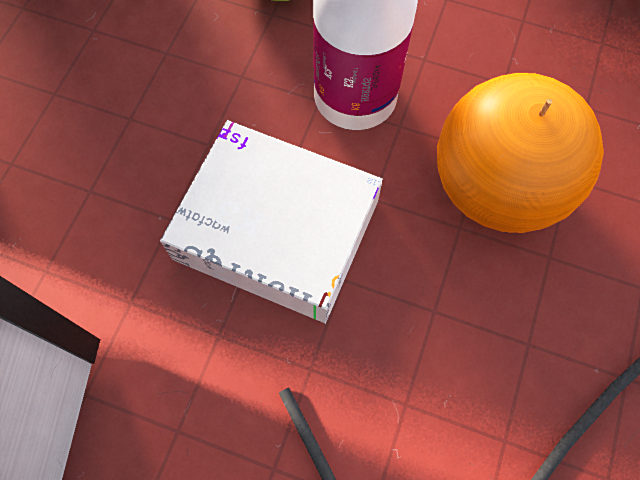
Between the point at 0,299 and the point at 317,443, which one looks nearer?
the point at 0,299

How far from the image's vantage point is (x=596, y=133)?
0.284 m

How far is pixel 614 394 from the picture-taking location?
0.975 ft

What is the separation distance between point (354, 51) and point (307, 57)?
0.292 ft

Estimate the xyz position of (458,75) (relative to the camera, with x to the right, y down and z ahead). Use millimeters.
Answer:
(83, -99, 370)

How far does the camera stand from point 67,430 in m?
0.279

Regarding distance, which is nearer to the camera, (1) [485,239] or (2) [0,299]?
(2) [0,299]

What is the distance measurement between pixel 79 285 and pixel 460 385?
202 mm

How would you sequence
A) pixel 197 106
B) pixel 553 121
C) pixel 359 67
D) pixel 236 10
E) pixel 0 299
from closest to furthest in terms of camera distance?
pixel 0 299, pixel 553 121, pixel 359 67, pixel 197 106, pixel 236 10

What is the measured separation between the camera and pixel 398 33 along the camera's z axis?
0.286m

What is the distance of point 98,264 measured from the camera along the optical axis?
12.83 inches

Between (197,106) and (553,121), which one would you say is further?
(197,106)

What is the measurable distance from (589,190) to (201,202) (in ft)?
0.614

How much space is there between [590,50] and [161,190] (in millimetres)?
271

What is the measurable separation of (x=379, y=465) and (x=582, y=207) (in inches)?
6.98

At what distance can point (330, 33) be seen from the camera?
288 mm

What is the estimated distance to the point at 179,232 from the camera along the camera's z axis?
30.1 centimetres

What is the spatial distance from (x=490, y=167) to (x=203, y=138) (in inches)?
6.48

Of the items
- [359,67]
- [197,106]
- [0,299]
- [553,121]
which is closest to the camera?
[0,299]

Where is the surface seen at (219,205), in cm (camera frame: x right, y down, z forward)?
(-5.0, -1.7, 30.6)

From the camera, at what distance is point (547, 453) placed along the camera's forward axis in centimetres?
29.3

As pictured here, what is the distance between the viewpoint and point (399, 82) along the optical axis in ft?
1.101

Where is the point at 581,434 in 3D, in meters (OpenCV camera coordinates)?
(0.124, 0.092, 0.291)
